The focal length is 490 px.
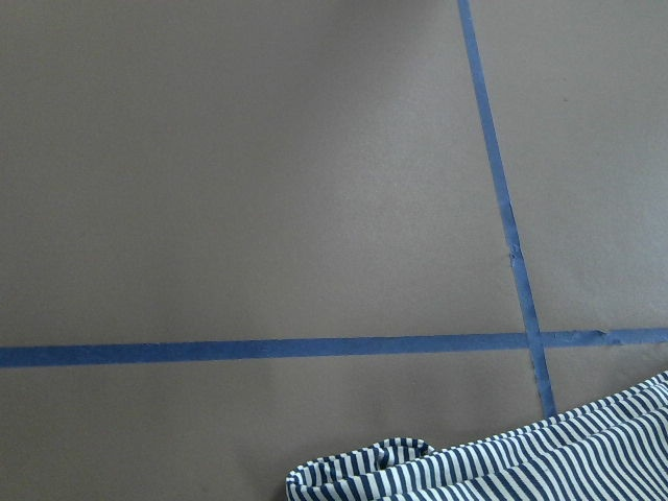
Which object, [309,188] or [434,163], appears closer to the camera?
[309,188]

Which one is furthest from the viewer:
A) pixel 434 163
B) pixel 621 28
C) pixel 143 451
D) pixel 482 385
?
pixel 621 28

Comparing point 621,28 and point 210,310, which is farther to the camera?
point 621,28

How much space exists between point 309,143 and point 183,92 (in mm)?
87

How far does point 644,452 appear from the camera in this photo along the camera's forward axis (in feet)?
0.930

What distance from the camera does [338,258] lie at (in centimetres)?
29.2

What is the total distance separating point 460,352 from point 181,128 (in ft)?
0.717

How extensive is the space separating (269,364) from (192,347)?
42mm

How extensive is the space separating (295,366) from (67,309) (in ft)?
0.405

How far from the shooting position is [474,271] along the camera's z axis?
12.15 inches

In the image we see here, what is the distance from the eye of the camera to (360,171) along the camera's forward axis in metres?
0.318

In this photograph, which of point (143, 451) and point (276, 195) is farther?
point (276, 195)

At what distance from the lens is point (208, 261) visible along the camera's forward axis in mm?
277

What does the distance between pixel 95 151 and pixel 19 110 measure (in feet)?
0.168

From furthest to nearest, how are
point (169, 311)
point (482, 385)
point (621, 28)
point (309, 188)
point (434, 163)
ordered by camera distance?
1. point (621, 28)
2. point (434, 163)
3. point (309, 188)
4. point (482, 385)
5. point (169, 311)

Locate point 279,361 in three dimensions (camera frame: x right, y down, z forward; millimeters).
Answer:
(-30, 59, 265)

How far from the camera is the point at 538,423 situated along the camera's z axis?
281mm

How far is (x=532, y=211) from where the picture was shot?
1.101ft

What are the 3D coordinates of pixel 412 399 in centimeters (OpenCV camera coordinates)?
(4.4, 8.2, 27.3)

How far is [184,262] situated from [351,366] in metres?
0.111

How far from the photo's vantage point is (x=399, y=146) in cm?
33.2

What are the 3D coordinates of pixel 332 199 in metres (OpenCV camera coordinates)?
(-0.001, -0.034, 0.306)

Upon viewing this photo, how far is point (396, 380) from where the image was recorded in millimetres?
274
